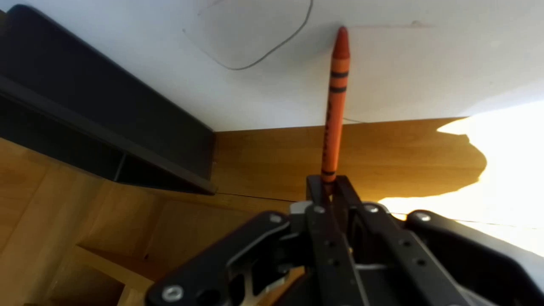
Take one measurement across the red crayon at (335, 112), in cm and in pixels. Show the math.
Physical size ≈ 7.5 cm
Endpoints: (328, 184), (344, 27)
Size in pixels = √((344 - 328)² + (184 - 27)²) = 158 px
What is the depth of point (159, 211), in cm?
65.1
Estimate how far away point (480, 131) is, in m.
0.16
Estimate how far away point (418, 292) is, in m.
0.08
